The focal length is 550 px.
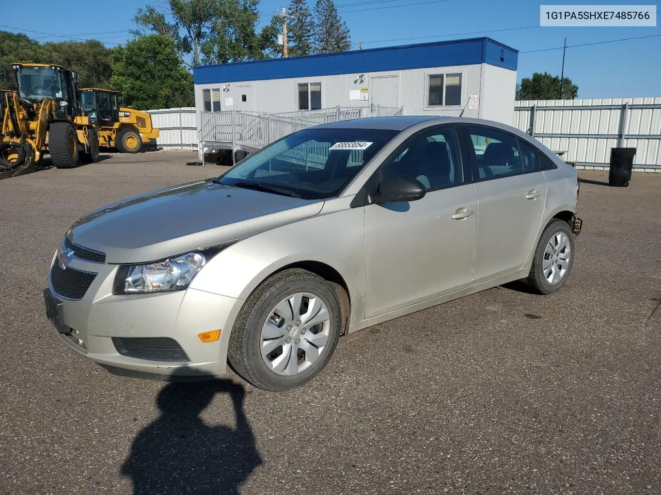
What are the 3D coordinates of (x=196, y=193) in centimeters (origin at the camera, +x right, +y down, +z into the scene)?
(-96, -39, 395)

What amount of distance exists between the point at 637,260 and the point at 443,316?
10.9 feet

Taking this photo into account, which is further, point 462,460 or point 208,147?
point 208,147

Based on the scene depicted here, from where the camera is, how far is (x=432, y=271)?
395 centimetres

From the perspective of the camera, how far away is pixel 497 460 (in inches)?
106

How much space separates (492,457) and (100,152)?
2693cm

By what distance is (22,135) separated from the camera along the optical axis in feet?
53.8

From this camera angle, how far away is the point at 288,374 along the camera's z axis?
3.27 m

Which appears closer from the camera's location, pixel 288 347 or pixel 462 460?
pixel 462 460

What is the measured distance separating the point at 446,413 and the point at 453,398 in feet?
0.61

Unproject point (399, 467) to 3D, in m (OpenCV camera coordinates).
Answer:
(0.33, 1.06, 2.65)

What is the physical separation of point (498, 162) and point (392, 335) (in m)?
1.69

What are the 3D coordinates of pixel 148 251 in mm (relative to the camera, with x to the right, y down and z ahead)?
(-963, 23, 2904)

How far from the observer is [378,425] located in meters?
3.01

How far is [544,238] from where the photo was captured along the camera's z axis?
4859 mm

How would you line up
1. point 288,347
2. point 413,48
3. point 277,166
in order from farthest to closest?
1. point 413,48
2. point 277,166
3. point 288,347

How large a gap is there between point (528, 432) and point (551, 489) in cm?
45

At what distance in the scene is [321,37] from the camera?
216ft

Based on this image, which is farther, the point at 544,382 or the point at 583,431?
the point at 544,382

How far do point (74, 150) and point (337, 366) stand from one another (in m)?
17.3

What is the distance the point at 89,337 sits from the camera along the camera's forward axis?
118 inches

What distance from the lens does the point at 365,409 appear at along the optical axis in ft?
10.4

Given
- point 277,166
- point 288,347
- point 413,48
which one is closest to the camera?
point 288,347
